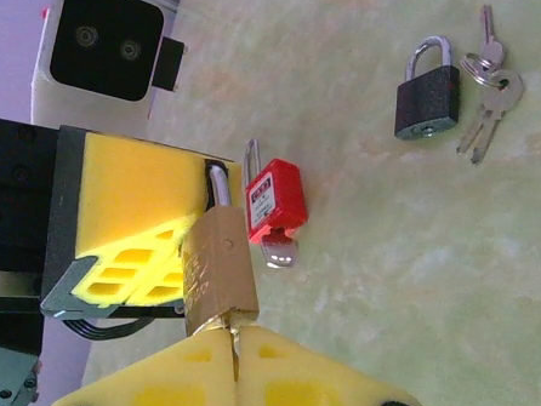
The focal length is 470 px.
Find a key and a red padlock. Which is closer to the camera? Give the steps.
Key: pixel (497, 101), depth ≈ 19.9 cm
Red padlock: pixel (277, 211), depth ≈ 29.1 cm
Comparison: 19.9 < 29.1
Closer to the camera: key
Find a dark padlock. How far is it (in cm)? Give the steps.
Pixel: (428, 96)
Edges: (398, 88), (459, 88)
Apparent span = 459 − 398 = 61 px
Actual span ≈ 3.1 cm
Distance from the camera = focal length × actual span / apparent span = 470 × 3.1 / 61 = 23.9 cm
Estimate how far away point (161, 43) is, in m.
0.20
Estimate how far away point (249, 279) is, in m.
0.10
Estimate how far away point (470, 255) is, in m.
0.19
